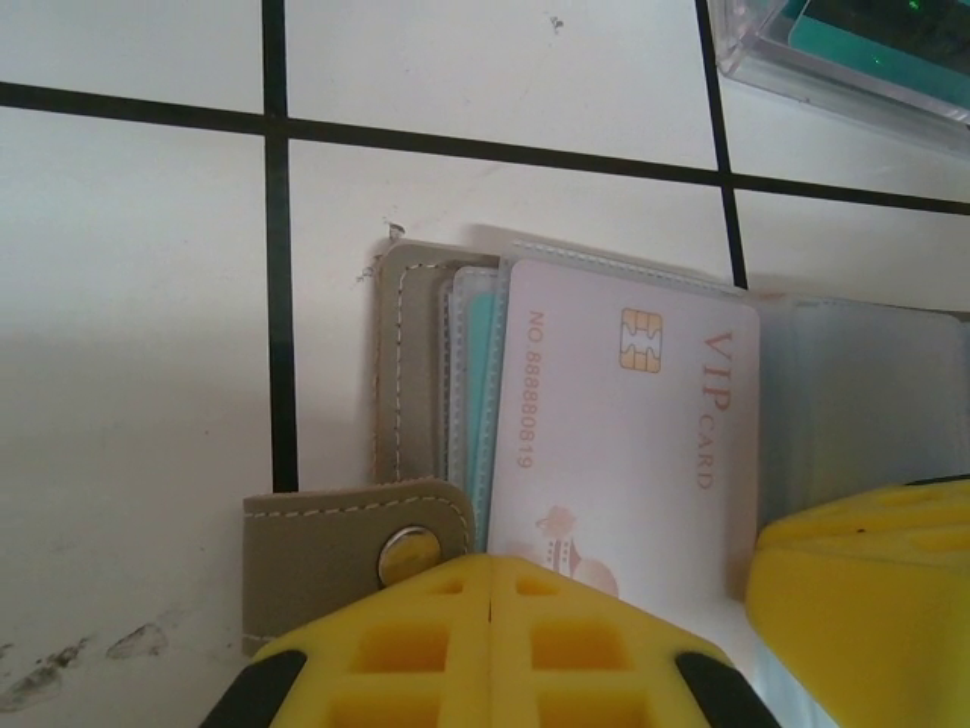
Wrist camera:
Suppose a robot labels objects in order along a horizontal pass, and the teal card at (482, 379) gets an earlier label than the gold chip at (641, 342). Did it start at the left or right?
left
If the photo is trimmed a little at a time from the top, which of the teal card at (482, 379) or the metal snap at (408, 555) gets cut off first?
the teal card
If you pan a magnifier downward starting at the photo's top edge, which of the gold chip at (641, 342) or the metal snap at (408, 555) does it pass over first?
the gold chip
